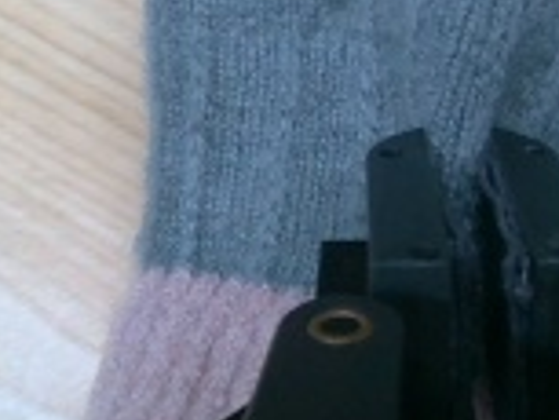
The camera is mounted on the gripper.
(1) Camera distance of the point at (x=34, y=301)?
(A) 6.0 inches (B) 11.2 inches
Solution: A
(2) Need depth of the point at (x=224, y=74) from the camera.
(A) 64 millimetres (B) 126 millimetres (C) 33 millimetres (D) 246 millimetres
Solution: B
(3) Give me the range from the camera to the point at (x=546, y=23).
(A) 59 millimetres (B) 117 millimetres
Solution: B
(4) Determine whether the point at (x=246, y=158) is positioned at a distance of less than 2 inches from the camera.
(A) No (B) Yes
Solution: A
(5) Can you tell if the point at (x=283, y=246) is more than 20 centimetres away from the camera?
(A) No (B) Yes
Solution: A
